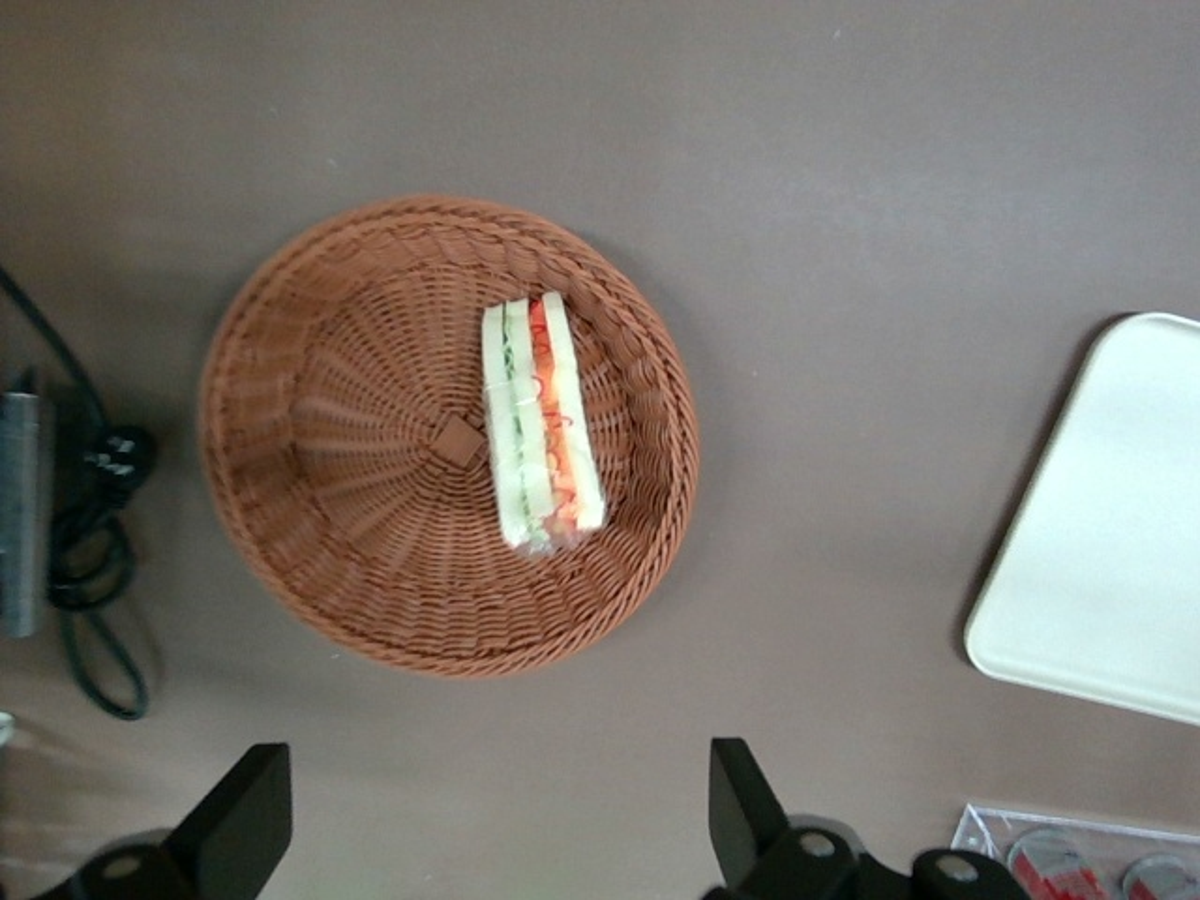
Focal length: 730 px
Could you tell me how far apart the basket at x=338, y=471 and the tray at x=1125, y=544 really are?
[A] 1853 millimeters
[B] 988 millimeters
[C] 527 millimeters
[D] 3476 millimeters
[C] 527 millimeters
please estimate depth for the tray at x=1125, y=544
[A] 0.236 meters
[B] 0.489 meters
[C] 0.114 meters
[B] 0.489 meters
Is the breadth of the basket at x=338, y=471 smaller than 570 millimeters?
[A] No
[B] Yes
[B] Yes
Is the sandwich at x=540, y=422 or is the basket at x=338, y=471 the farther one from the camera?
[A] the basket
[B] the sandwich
[A] the basket
